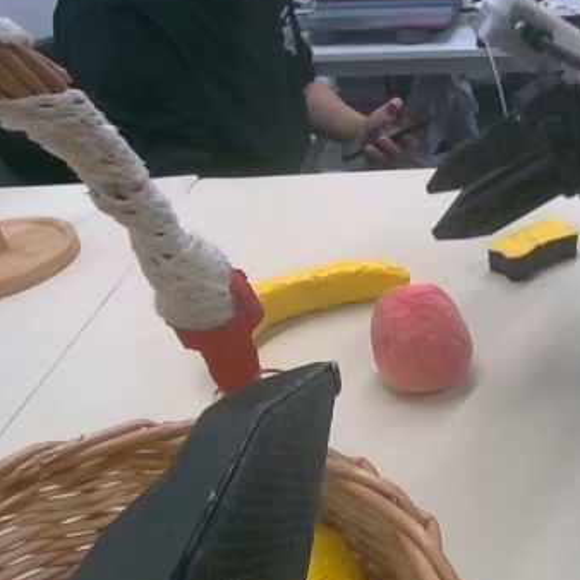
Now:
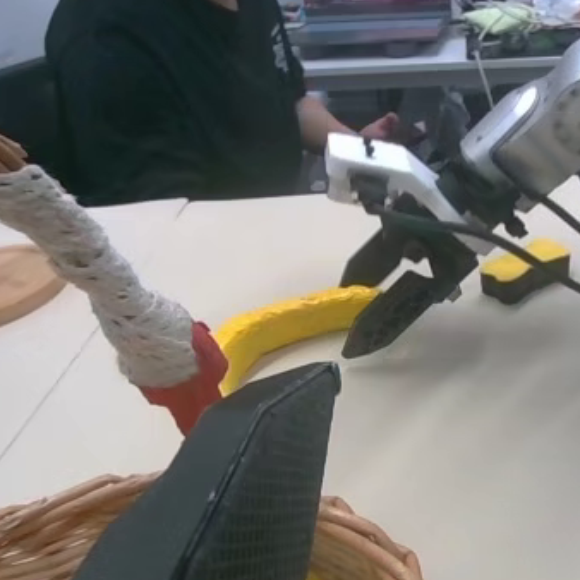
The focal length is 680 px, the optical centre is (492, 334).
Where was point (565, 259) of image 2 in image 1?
[572, 239]
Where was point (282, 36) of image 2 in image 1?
[291, 19]
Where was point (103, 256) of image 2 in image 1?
[143, 191]
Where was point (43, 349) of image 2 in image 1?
[54, 318]
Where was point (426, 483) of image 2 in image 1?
[438, 451]
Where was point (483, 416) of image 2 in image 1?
[494, 388]
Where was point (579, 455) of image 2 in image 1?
out of view
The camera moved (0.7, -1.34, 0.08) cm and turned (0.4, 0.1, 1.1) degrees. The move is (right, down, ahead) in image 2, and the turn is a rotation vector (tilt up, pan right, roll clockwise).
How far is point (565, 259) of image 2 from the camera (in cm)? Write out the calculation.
Match in image 1: (572, 239)
Lens distortion: small
With the camera's turn undone = (572, 239) rotated by (-0.4, -0.1, -1.1) degrees = (569, 242)
Parallax in y = 242 - 259 = -17 px
Pixels from centre = 242 - 334 = -92 px
Depth = (focal length * move down - pixels from centre * move ahead) / parallax = (680 * (-1.34) - (-92) * 0.08) / (-17) = (-911.2 - (-7.36)) / (-17) = -903.84 / (-17) = 53.2 cm
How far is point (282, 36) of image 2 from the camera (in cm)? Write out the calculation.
Match in image 1: (291, 19)
Lens distortion: small
With the camera's turn undone = (291, 19) rotated by (-0.4, -0.1, -1.1) degrees = (284, 28)
Parallax in y = 28 - 36 = -8 px, too small to triangulate
Estimated depth: about 109.6 cm
